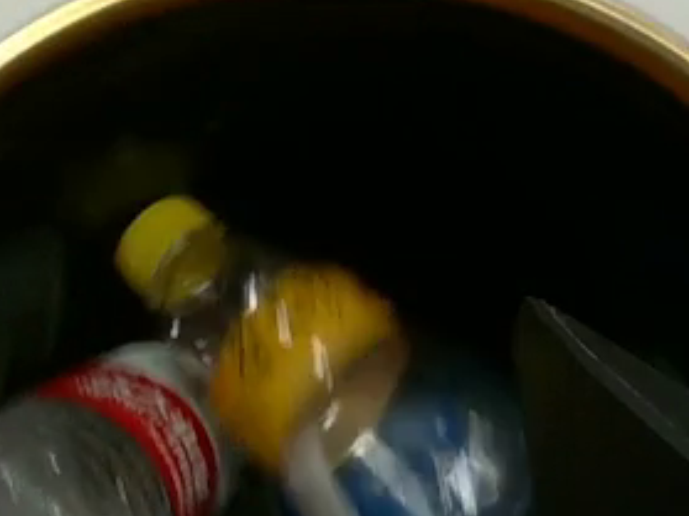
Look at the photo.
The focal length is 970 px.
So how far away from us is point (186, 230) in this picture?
about 30.2 centimetres
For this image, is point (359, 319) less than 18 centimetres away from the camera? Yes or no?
no
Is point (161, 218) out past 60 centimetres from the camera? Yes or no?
no
